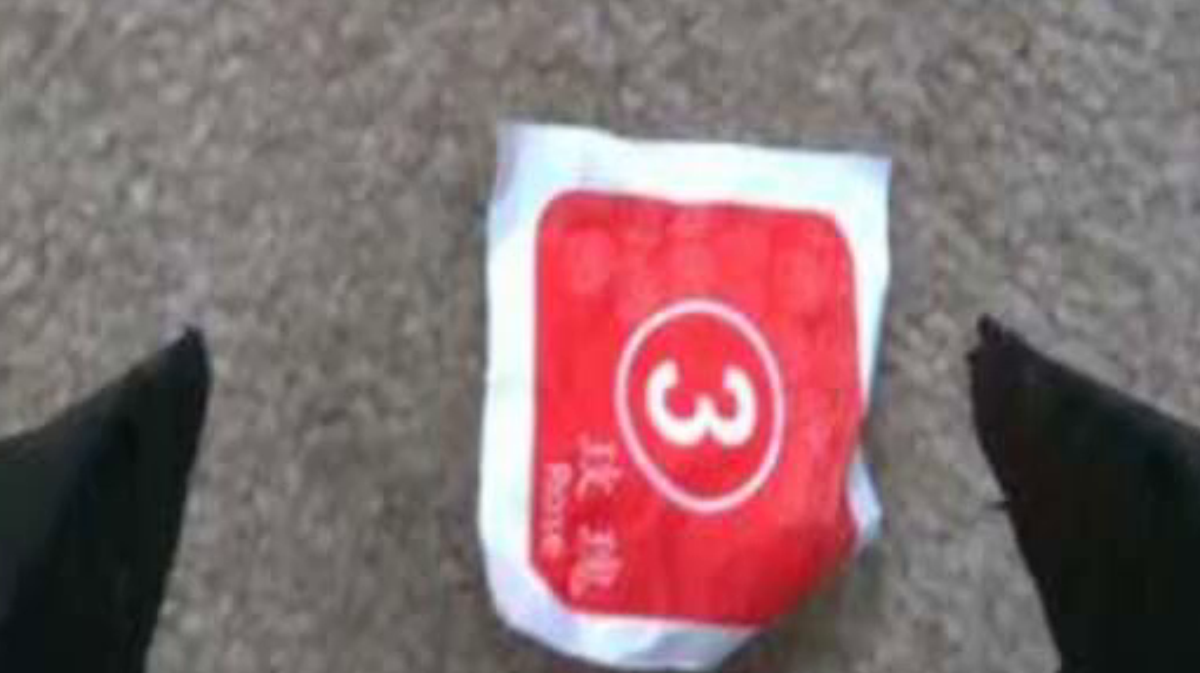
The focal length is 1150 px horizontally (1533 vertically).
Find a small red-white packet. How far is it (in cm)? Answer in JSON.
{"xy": [688, 292], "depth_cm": 13.5}
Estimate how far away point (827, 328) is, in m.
0.137
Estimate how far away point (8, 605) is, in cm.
8.6
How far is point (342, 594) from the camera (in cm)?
14.0
